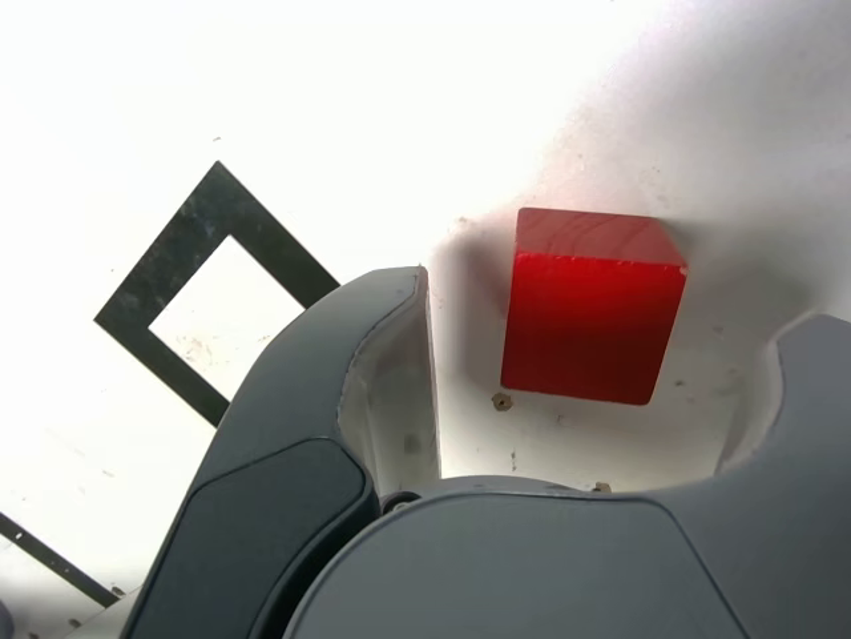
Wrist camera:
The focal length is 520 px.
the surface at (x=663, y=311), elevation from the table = 1.6 inches.
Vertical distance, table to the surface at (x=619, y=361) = 1.6 inches.
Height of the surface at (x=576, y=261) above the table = 1.6 inches.
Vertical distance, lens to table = 6.3 inches.
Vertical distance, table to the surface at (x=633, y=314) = 1.6 inches.
